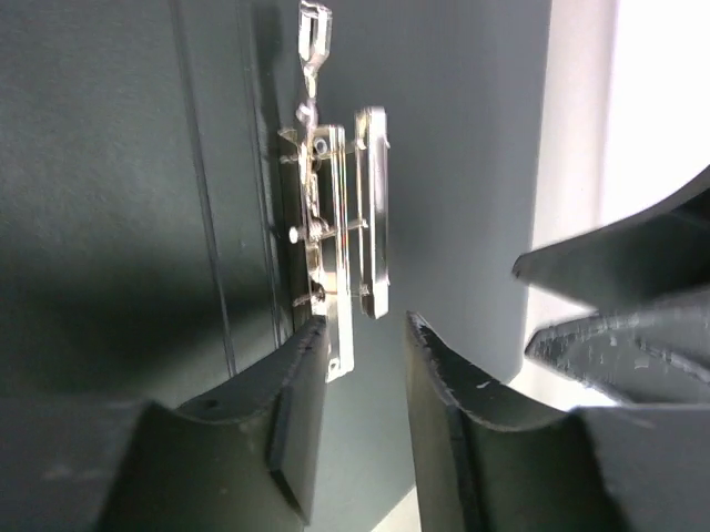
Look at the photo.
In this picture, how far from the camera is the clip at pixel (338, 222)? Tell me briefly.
0.150 m.
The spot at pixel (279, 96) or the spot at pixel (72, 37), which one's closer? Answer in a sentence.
It's the spot at pixel (72, 37).
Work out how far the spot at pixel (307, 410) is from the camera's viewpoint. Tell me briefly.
0.095 m or so.
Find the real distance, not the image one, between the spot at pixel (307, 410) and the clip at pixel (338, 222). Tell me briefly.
About 0.072 m, straight-line.
